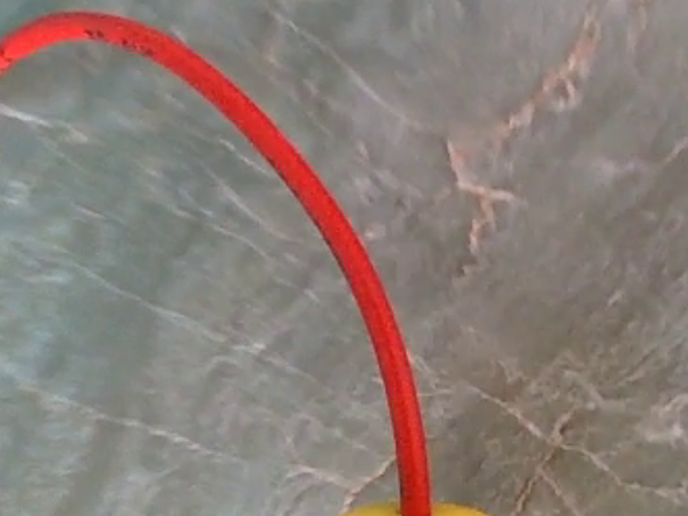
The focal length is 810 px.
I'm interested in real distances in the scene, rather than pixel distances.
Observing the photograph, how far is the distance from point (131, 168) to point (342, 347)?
0.121 ft

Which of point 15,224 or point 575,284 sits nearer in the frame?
point 575,284

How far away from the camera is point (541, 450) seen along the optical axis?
0.10m

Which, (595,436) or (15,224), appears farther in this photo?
(15,224)

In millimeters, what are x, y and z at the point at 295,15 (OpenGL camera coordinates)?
(-6, 30, -100)

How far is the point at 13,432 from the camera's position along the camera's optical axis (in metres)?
0.12

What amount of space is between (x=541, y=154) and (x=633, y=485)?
0.135ft

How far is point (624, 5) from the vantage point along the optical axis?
8.7 cm

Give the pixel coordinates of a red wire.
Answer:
(347, 253)

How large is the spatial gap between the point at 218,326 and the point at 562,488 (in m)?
0.05

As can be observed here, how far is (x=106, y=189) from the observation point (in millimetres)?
112

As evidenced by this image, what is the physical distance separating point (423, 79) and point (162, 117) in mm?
35

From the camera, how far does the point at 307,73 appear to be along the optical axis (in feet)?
0.33

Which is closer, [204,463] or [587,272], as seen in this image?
[587,272]

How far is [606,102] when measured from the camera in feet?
0.29

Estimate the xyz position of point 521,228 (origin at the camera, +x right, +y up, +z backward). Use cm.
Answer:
(2.1, 0.3, -9.4)

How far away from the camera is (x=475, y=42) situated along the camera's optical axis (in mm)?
93

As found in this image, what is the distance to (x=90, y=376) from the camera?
118 millimetres
